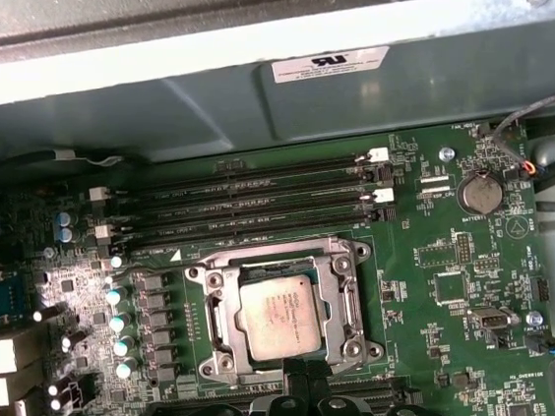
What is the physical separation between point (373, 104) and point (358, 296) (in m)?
0.107

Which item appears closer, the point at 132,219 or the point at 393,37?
the point at 393,37

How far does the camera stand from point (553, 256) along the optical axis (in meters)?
0.221

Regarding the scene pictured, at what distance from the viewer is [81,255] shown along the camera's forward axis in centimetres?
22.2

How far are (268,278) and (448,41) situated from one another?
14.5 centimetres

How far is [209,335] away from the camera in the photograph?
8.51 inches

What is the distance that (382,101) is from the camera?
0.152 meters

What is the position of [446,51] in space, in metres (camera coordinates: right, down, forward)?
(0.047, -0.043, 0.107)

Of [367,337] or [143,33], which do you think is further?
[367,337]

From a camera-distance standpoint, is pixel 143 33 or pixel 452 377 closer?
pixel 143 33

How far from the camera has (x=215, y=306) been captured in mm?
214

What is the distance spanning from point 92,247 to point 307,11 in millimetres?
199

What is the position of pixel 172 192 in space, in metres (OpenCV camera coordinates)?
(-0.059, -0.009, 0.218)

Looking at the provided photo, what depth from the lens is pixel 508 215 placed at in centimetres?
21.0

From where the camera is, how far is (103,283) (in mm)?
221

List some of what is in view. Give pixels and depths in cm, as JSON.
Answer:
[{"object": "green motherboard", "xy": [454, 296], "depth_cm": 21.1}]

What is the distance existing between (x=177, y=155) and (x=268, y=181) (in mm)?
51

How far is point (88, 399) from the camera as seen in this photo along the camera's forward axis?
21.7 cm
